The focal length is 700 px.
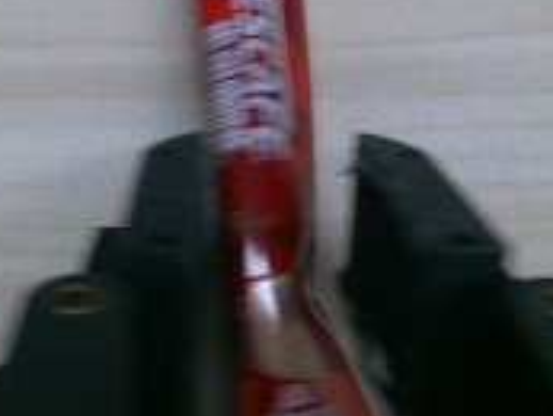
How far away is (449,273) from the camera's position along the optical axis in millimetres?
76

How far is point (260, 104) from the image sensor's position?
0.10 metres

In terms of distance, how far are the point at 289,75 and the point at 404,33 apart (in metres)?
0.04

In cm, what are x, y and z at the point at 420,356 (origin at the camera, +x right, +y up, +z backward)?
(1.6, -1.6, -7.9)

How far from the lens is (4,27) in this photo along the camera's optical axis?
12.5cm

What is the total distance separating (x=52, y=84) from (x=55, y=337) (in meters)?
0.07

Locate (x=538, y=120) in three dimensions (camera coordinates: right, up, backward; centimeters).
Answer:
(4.8, 1.6, -13.1)

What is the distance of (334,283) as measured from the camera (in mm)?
98

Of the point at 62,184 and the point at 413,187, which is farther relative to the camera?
the point at 62,184

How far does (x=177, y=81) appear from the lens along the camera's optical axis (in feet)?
0.41

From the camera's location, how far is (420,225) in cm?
8.0

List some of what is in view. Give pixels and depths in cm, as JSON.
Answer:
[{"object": "red coffee stick", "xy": [247, 78], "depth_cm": 9.7}]

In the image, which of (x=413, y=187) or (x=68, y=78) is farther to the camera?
(x=68, y=78)

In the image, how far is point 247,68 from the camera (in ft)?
0.32

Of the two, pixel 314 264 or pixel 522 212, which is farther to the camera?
pixel 522 212

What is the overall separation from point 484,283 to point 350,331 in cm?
2.5

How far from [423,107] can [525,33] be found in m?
0.03

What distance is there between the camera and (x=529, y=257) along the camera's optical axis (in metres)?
0.12
